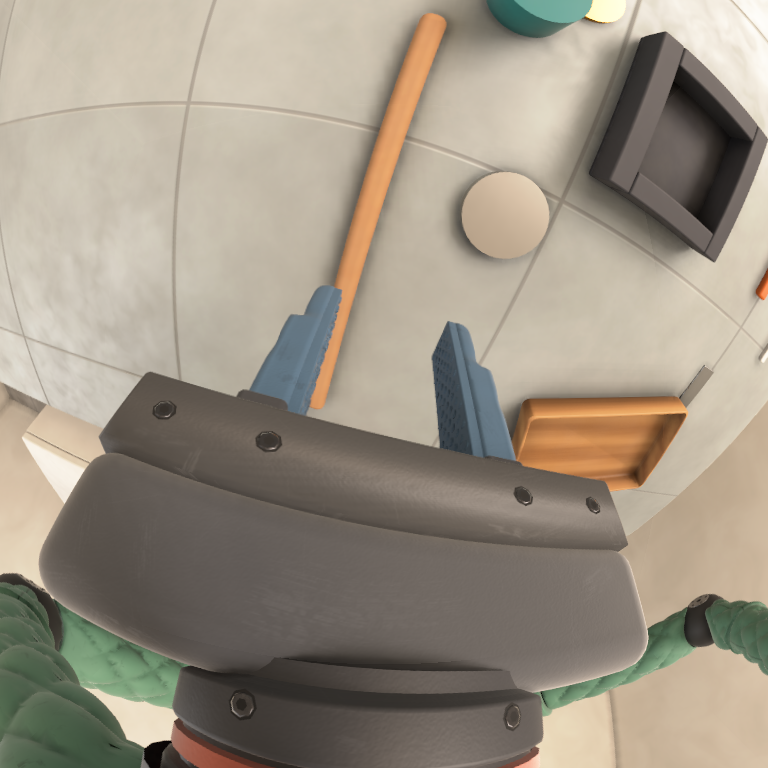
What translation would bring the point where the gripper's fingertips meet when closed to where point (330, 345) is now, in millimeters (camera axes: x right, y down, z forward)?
(-49, -8, 154)

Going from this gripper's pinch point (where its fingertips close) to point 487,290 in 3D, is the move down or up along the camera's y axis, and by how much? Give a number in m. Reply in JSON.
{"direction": "up", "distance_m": 0.052}

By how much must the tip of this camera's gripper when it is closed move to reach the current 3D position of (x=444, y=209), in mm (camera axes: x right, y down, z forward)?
(43, -104, 91)

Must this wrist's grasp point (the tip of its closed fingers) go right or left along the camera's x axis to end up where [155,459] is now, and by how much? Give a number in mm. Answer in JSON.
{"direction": "left", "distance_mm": 39}

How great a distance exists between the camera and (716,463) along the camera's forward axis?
124.0cm

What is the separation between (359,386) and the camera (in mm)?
353

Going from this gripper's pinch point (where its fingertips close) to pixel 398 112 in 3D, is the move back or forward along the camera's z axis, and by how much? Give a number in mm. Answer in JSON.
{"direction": "forward", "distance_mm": 35}

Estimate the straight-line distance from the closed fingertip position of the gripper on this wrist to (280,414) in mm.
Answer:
94

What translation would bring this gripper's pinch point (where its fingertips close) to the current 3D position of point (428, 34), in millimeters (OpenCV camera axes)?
(26, -197, -2)

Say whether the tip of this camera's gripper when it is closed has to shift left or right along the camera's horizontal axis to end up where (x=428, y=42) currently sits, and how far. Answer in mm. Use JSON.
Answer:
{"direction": "right", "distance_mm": 26}

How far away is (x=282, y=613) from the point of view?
0.038 meters

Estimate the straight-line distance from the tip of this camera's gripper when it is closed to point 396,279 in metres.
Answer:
0.143

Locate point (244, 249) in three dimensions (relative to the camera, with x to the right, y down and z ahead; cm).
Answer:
(-11.6, -11.2, 26.7)

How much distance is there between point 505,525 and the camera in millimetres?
60

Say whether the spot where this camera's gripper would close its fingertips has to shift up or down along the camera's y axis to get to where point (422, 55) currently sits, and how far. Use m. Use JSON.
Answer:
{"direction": "up", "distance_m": 0.184}

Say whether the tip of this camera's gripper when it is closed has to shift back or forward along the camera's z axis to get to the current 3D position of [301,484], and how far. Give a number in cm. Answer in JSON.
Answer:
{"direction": "back", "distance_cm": 9.6}

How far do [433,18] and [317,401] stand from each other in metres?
0.339

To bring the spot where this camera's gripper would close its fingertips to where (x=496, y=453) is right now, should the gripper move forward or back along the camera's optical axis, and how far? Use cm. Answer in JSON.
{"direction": "back", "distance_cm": 5.8}
